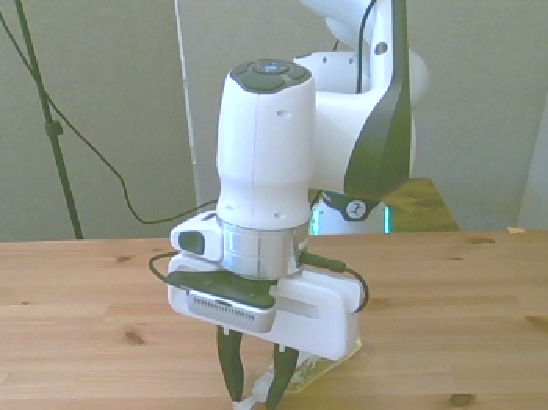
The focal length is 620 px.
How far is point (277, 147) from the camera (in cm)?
50.4
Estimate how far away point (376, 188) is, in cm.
58.2
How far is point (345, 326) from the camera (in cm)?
56.5
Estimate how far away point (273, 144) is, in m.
0.502
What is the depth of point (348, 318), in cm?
56.9
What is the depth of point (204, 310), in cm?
63.0
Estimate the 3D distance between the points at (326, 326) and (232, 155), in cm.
17.6
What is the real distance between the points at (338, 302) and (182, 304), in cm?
17.6
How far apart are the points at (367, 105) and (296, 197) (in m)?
0.118
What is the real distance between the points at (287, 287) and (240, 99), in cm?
17.4
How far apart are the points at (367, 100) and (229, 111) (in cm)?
14.8
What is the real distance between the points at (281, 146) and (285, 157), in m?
0.010
